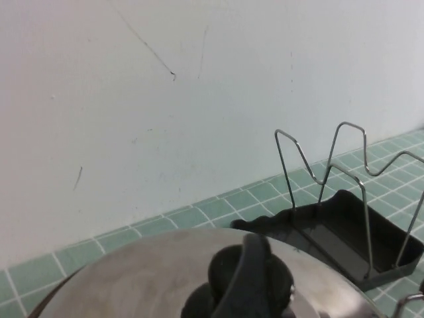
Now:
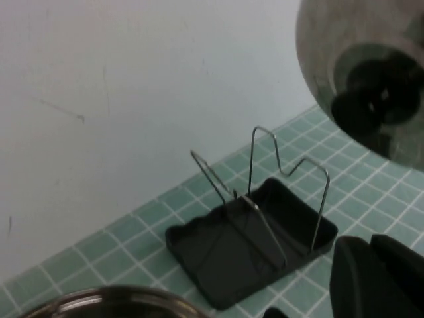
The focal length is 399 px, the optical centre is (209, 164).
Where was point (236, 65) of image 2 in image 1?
[319, 72]
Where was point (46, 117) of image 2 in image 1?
[145, 66]
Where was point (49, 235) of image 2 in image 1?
[113, 201]
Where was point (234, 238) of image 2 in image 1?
[303, 244]
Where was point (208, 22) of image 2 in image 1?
[306, 17]
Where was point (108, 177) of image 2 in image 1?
[182, 155]
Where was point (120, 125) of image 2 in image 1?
[206, 100]
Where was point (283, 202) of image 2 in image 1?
[357, 218]
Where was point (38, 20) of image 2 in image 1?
out of view
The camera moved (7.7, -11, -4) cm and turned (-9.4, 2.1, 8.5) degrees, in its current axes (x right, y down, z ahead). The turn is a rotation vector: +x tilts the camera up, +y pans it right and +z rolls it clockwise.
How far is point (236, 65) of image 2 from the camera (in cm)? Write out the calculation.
In image 1: (319, 72)
Lens distortion: small
Without the rotation = (319, 72) rotated by (9.4, -2.1, -8.5) degrees = (289, -14)
Shift in y = -14 − 65 = -79 px
Pixels from centre = -14 − 164 = -178 px
Depth = (focal length × move down − pixels from centre × move ahead) / shift = (399 × (-11) − (-178) × (-4)) / (-79) = (-4389 − 712) / (-79) = -5101 / (-79) = 64.6 cm
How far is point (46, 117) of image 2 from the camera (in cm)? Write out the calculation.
In image 1: (145, 66)
Lens distortion: small
Without the rotation = (145, 66) rotated by (9.4, -2.1, -8.5) degrees = (106, 5)
Shift in y = 5 − 117 = -112 px
Pixels from centre = 5 − 164 = -159 px
Depth = (focal length × move down − pixels from centre × move ahead) / shift = (399 × (-11) − (-159) × (-4)) / (-112) = (-4389 − 636) / (-112) = -5025 / (-112) = 44.9 cm
